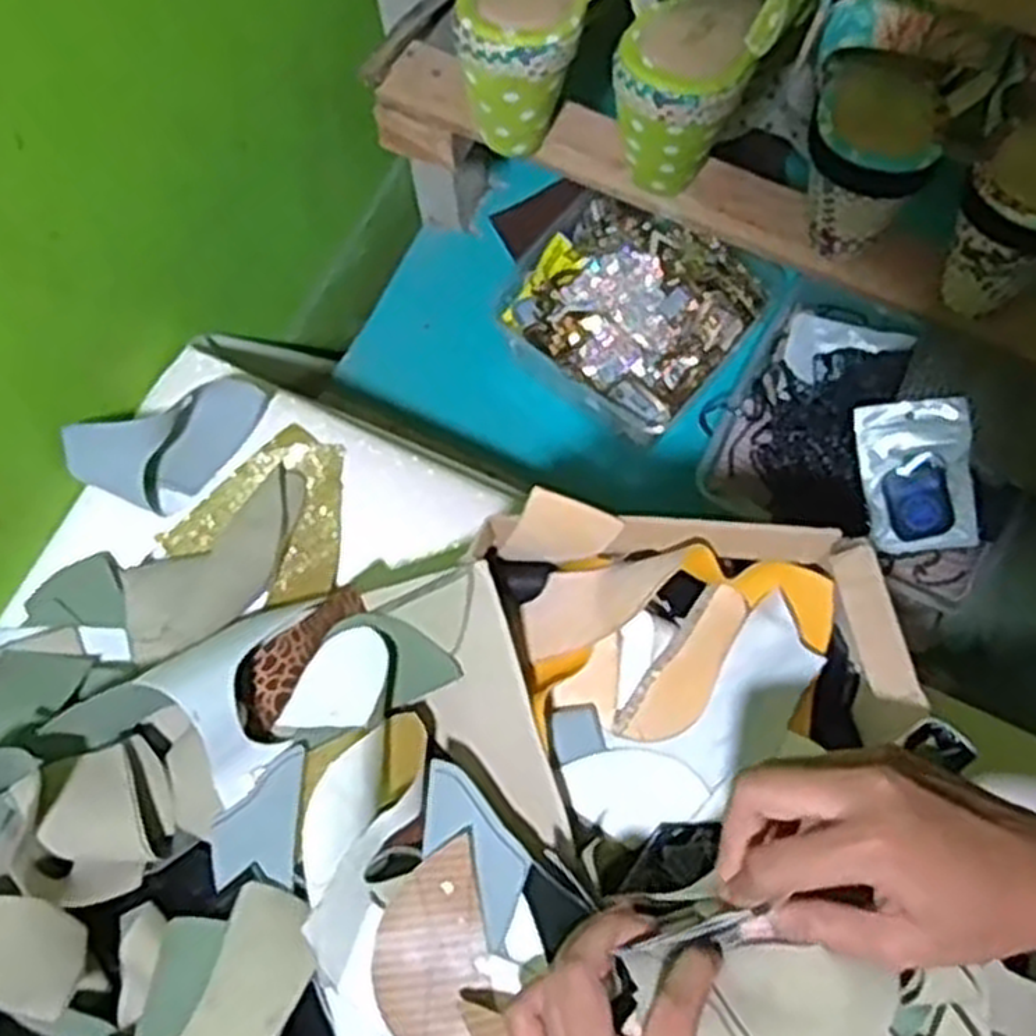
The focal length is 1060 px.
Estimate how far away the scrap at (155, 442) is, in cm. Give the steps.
Edge pixels: (65, 464), (269, 399)
Real span ≈ 12.5 cm
Span in pixels = sqrt((269 - 65)^2 + (464 - 399)^2) = 214 px
Distance = focal length * real span / span in pixels = 1060 * 12.5 / 214 = 61.9 cm
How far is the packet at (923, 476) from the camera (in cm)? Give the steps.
Edge pixels: (918, 400), (917, 553)
Real span ≈ 9.9 cm
Span in pixels = sqrt((918 - 917)^2 + (553 - 400)^2) = 153 px
Distance = focal length * real span / span in pixels = 1060 * 9.9 / 153 = 68.6 cm
